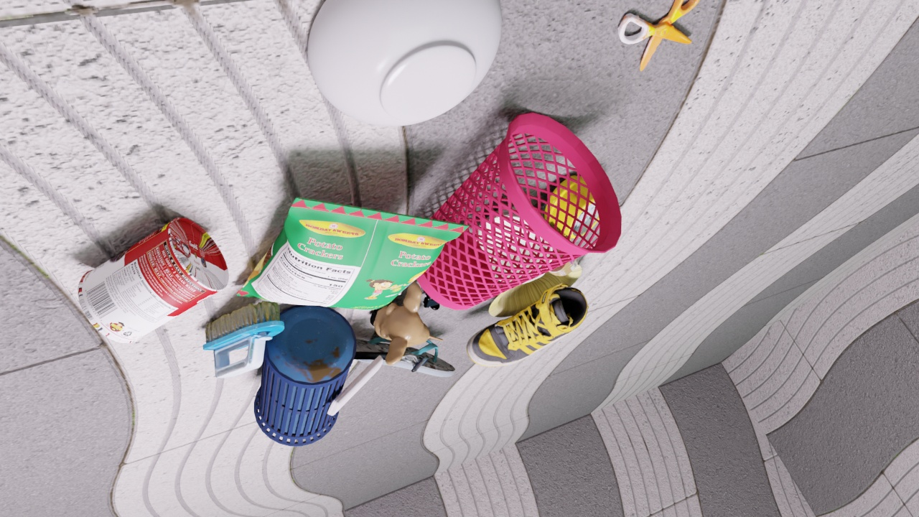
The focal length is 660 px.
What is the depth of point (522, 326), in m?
1.165
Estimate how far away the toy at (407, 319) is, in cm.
107.2
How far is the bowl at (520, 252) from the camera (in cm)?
94.9
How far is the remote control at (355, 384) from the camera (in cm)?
100.5
